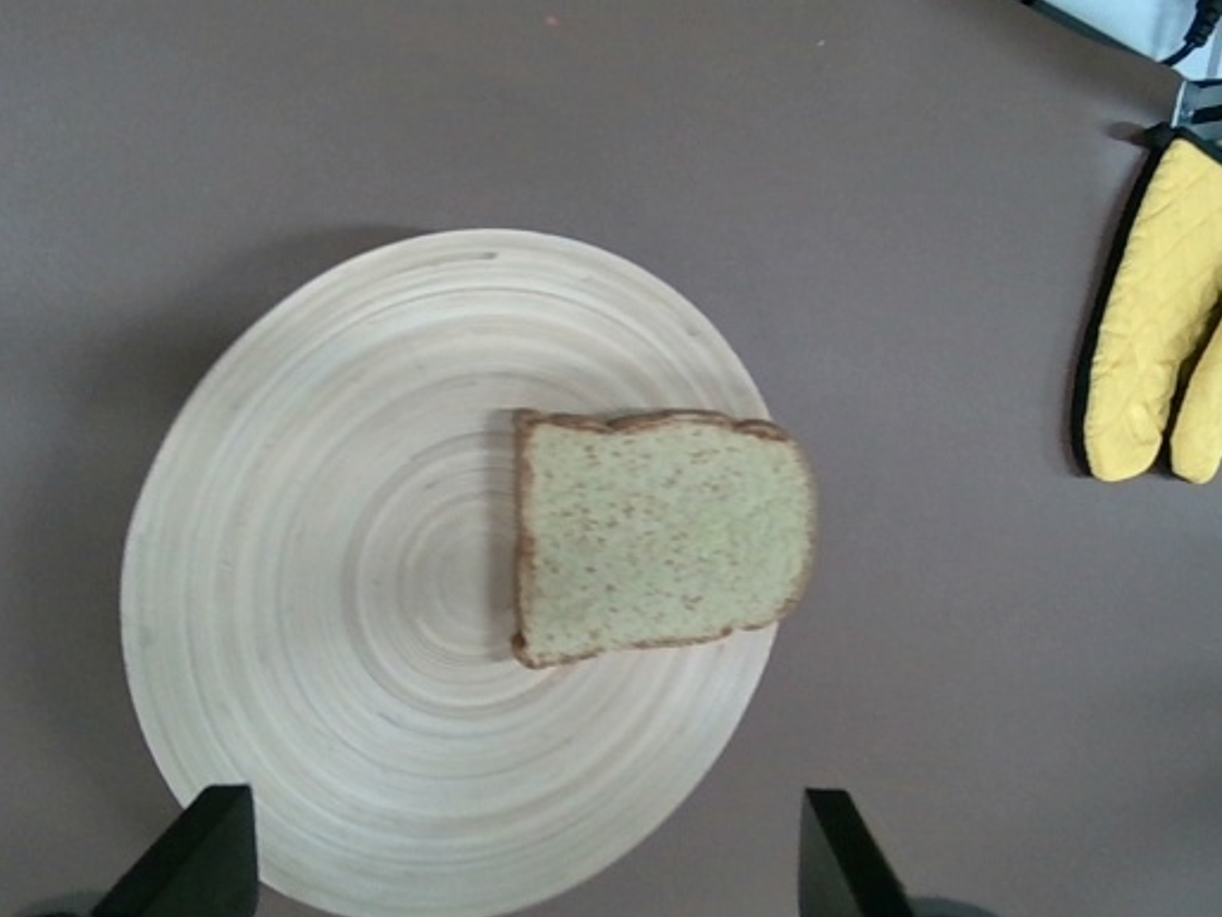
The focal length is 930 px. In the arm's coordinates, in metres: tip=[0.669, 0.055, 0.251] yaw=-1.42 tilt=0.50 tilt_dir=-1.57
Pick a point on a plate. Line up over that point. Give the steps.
Plate: pixel (322, 544)
Going straight down, the gripper lands at: (282, 573)
Error right in the image ≈ 0.018 m
Error up in the image ≈ 0.009 m
Image right, in the arm's axes = (cos(yaw), sin(yaw)) = (cos(-1.42), sin(-1.42)) = (0.150, -0.989)
Image up, in the arm's axes = (-sin(yaw), cos(yaw)) = (0.989, 0.150)
Move = error right × image right + error up × image up = 0.018 × (0.150, -0.989) + 0.009 × (0.989, 0.150) = (0.012, -0.016) m
Goal = tip + move = (0.669, 0.055) + (0.012, -0.016) = (0.681, 0.039) m
Distance to move = √(0.012² + (-0.016)²) = 0.02000 m
Lined up before the move (within 0.02 m)? 0.02000 ≥ 0.02, so no
